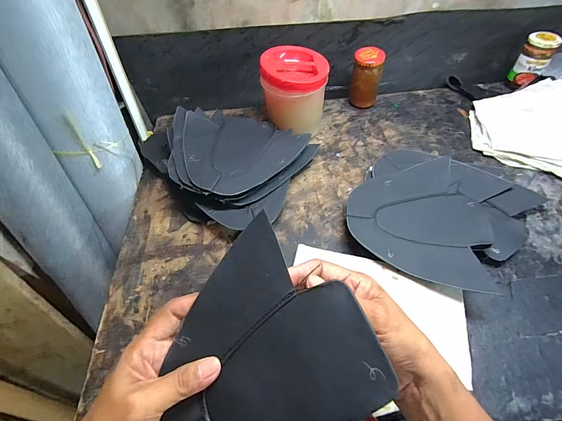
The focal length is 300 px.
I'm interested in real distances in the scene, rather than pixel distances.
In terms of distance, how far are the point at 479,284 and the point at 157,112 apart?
72.9 centimetres

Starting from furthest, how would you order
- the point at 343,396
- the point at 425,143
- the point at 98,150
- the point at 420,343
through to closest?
the point at 425,143 > the point at 98,150 > the point at 420,343 > the point at 343,396

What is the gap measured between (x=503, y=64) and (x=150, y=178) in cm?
82.9

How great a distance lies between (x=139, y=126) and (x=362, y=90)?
0.465 m

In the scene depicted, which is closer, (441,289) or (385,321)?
(385,321)

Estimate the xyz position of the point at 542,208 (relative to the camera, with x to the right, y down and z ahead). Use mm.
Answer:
(431, -4, 475)

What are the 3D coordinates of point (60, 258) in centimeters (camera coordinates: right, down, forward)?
(-36.5, 7.8, 52.0)

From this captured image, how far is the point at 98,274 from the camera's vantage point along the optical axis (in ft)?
1.874

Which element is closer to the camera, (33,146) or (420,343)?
(420,343)

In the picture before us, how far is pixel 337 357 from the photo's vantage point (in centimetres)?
21.2

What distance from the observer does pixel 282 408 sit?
8.82 inches

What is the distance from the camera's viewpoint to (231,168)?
479 mm

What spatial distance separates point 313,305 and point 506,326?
311mm

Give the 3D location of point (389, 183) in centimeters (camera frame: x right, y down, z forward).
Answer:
(17.5, -4.4, 47.1)

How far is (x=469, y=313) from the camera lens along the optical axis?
389 mm

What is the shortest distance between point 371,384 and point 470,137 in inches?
22.14

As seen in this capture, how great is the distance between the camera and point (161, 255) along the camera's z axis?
1.528ft

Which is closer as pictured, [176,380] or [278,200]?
[176,380]

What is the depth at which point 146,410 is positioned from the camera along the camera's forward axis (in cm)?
21.4

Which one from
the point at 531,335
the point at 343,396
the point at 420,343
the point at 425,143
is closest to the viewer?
the point at 343,396

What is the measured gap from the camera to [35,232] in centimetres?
48.4

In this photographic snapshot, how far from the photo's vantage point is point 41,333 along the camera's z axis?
23.83 inches

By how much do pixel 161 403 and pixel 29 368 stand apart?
0.698 meters
